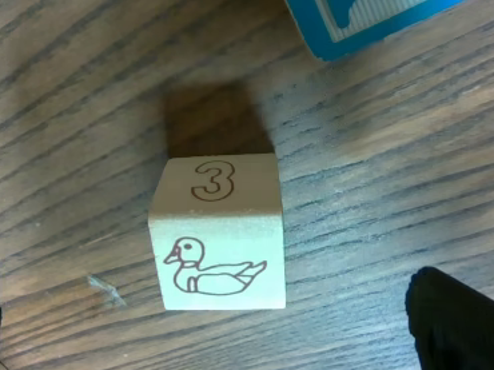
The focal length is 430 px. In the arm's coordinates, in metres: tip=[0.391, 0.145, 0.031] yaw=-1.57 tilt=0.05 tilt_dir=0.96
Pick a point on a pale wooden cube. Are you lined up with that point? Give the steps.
Pale wooden cube: at (214, 218)
Where the gripper would land: (215, 268)
Offset right in the image ≈ 0.000 m
Offset up in the image ≈ 0.014 m
Image right, in the arm's axes = (cos(yaw), sin(yaw)) = (cos(-1.57), sin(-1.57)) = (0.001, -1.000)
Image up, in the arm's axes = (-sin(yaw), cos(yaw)) = (1.000, 0.001)
Move = offset right * image right + offset up * image up = 0.000 * (0.001, -1.000) + 0.014 * (1.000, 0.001) = (0.014, 0.000) m
Target = tip + move = (0.391, 0.145) + (0.014, 0.000) = (0.405, 0.145) m
Length of the move = sqrt(0.014^2 + 0.000^2) = 0.014 m
Lined up (within 0.02 m)? 0.014 < 0.02, so yes
